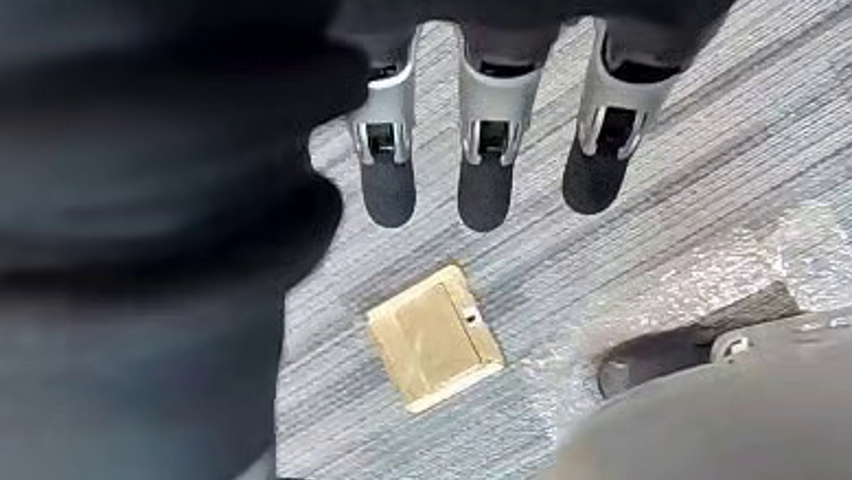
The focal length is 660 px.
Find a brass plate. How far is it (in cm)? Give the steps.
Pixel: (434, 340)
Edges: (408, 287), (460, 391)
Apparent size = √((460 − 408)² + (391 − 287)²) = 116 px
Physical size ≈ 11.1 cm
Depth = focal length × physical size / apparent size = 660 × 11.1 / 116 = 63.2 cm
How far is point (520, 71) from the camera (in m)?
0.130
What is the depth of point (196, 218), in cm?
4.9
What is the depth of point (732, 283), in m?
0.568
